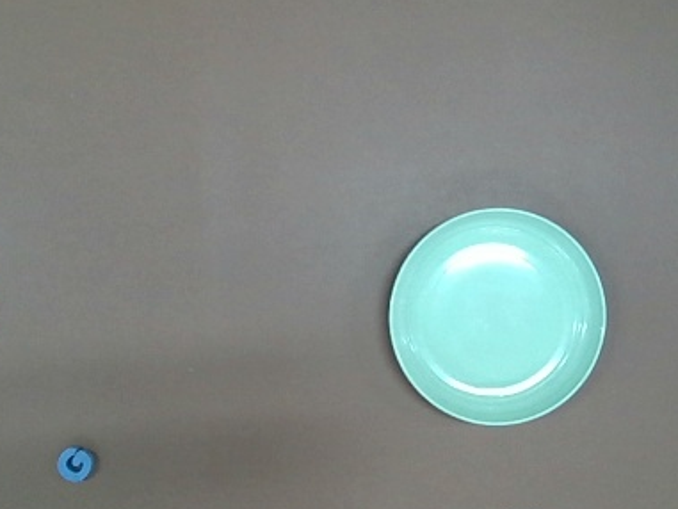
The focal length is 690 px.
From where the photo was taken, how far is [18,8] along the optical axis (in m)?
0.645

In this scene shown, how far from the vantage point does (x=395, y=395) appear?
642mm

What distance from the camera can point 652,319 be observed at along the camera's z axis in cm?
64.0

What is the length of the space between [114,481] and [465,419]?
333 millimetres

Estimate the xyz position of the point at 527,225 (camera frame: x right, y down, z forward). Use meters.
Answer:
(0.173, -0.027, 0.629)

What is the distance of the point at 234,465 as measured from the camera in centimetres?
64.1

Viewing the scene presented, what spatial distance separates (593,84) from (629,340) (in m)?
0.242

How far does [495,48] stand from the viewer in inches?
25.31

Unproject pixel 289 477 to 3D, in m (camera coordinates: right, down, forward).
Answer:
(-0.047, 0.210, 0.641)

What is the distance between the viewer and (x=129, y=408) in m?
0.642

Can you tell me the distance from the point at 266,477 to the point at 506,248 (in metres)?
0.311

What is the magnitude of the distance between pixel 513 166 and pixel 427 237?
0.109 meters

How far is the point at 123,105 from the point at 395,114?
0.253 m

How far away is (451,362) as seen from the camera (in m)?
0.638

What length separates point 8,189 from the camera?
644 millimetres

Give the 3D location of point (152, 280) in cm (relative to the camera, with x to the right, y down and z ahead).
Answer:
(-17.4, 2.4, 64.3)

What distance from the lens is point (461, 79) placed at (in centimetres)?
64.3

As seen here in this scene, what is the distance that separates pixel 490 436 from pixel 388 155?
280 millimetres
